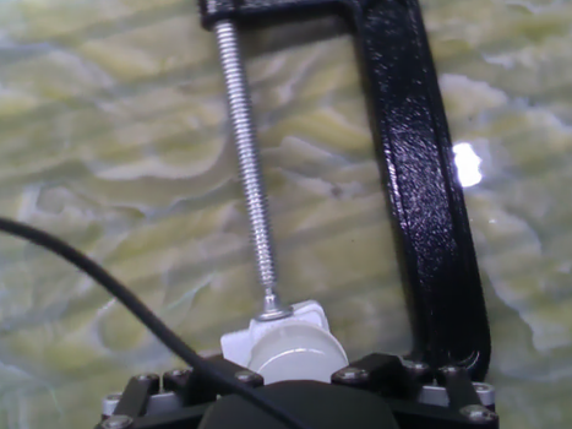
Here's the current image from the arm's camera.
I need to know which is nearer the camera, the black C-clamp seen at <414, 177> or the light bulb seen at <294, 353>. Answer: the light bulb
Quick one: depth of the point at <423, 52>? Round it. Answer: around 13 in
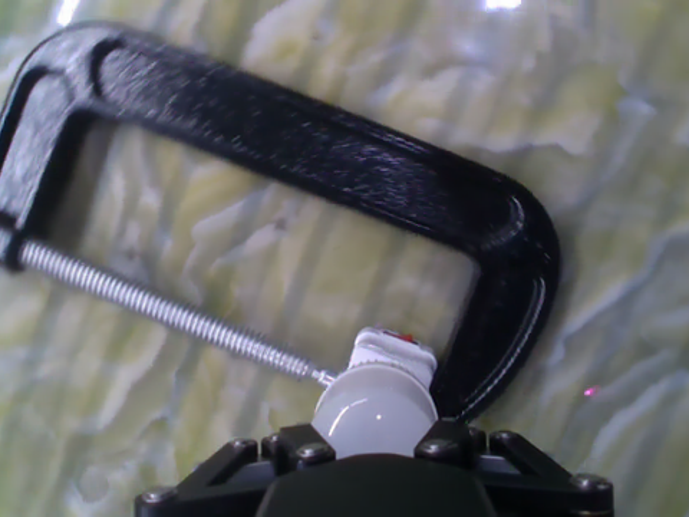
I need to know which is nearer the camera, the point at <635, 48> or the light bulb seen at <376, 398>. Answer: the light bulb seen at <376, 398>
Quick one: depth of the steel screw seen at <139, 293>? Round it. Answer: around 13 in
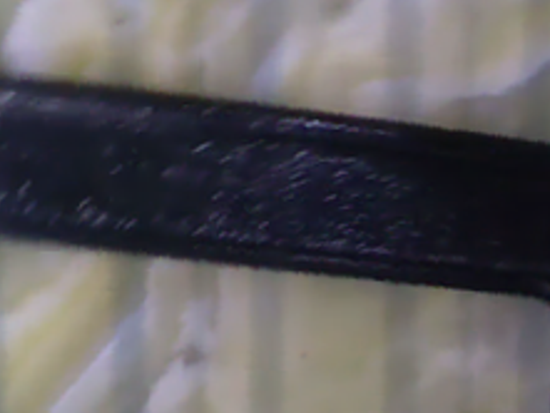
Quick one: depth of the point at <195, 36>? Round it. Answer: around 13 in
